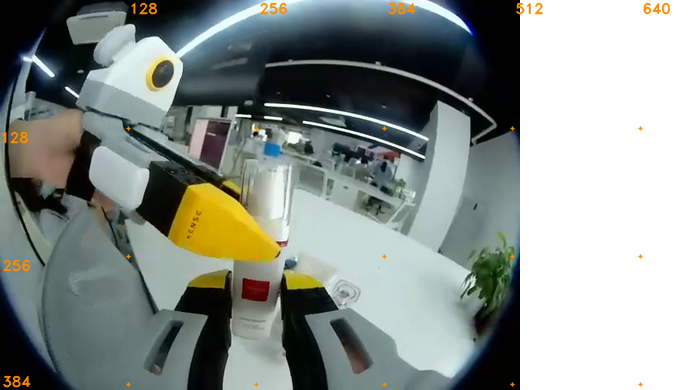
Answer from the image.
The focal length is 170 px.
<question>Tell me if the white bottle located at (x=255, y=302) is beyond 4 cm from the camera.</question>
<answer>Yes</answer>
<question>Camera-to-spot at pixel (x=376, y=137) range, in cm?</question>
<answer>405.1 cm</answer>
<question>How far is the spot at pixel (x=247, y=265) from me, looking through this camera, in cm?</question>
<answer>8.6 cm</answer>
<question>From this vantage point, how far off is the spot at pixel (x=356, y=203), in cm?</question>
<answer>230.1 cm</answer>
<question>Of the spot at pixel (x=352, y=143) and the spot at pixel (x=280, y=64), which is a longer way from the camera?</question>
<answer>The spot at pixel (x=352, y=143)</answer>
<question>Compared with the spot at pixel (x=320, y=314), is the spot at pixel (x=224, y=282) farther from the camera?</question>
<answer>Yes</answer>
